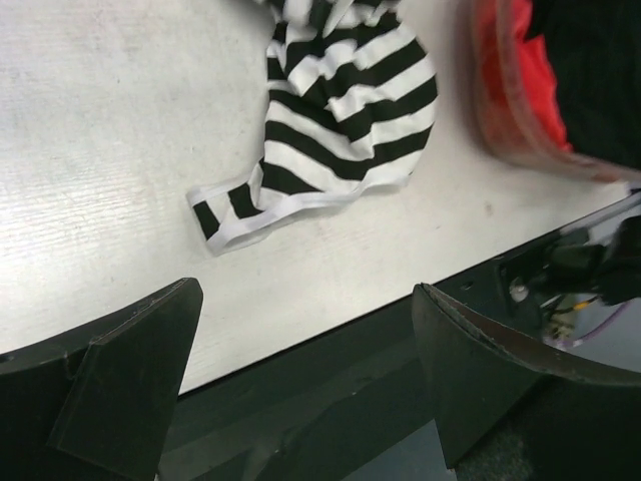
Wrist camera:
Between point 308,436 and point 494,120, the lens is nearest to point 308,436.
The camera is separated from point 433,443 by 0.414 meters.
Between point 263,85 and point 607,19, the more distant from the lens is point 607,19.
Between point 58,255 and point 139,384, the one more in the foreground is point 139,384.
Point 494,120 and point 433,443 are 0.343 meters apart.
